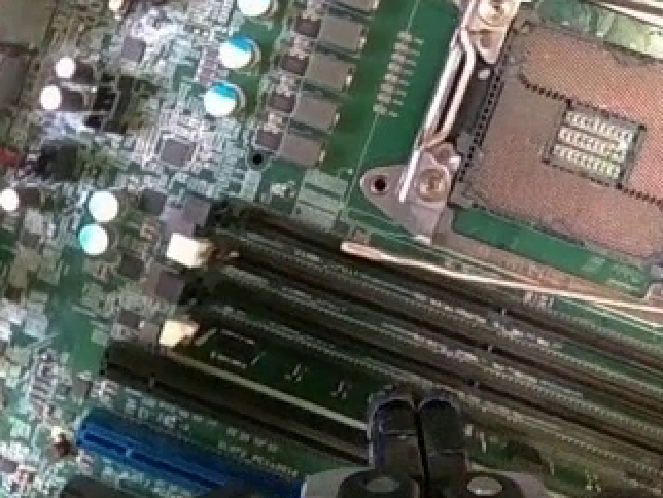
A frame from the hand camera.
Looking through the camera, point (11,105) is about 21.6 cm away.
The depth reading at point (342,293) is 20.9 cm.
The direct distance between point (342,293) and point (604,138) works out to 7.7 cm.
